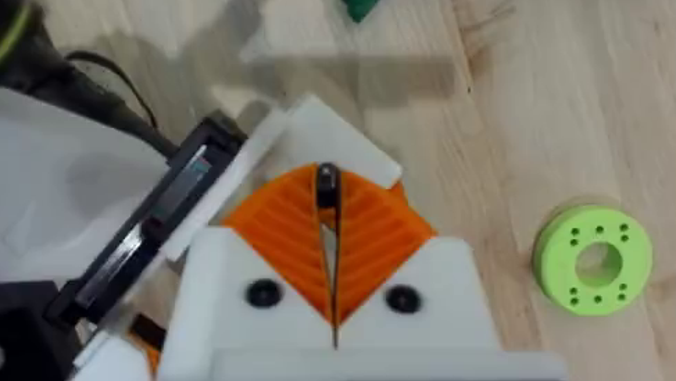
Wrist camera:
* **camera-to-small dark screw at pixel column 326, row 185 distance:** 18.1 cm
* **camera-to-spot at pixel column 562, row 191 distance:** 41.1 cm
* **camera-to-spot at pixel column 189, row 41 distance:** 36.5 cm
* **camera-to-spot at pixel column 553, row 10 distance:** 37.9 cm
* **camera-to-spot at pixel column 400, row 157 distance:** 39.6 cm
